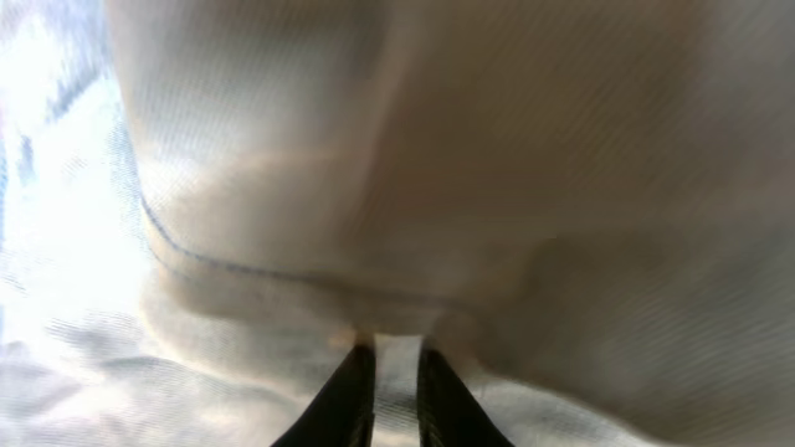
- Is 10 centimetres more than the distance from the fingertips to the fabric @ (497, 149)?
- yes
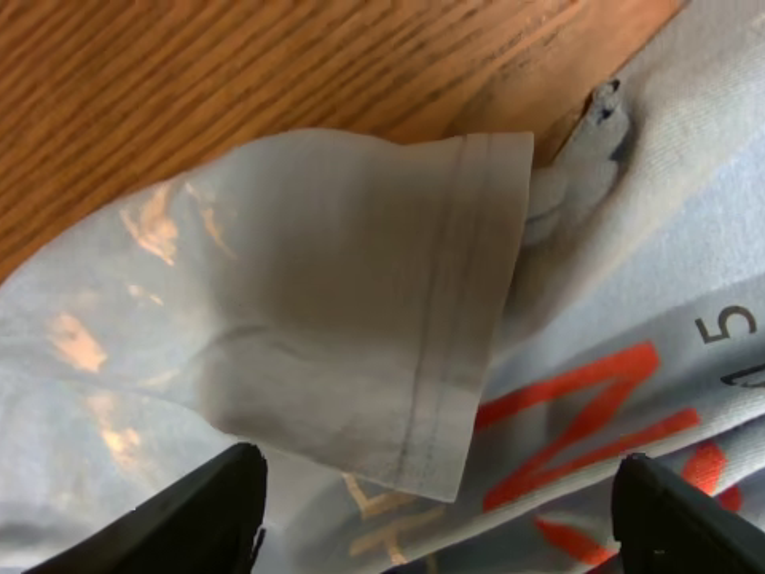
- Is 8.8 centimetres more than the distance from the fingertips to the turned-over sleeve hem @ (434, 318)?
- yes
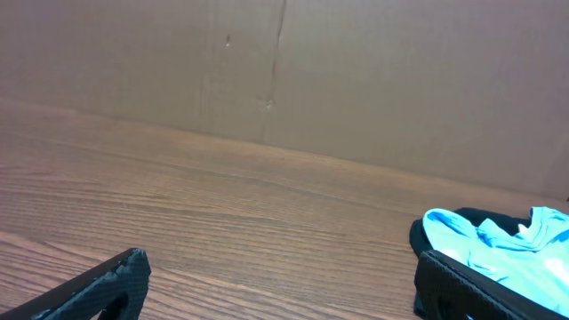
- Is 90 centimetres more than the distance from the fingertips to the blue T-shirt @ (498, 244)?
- yes
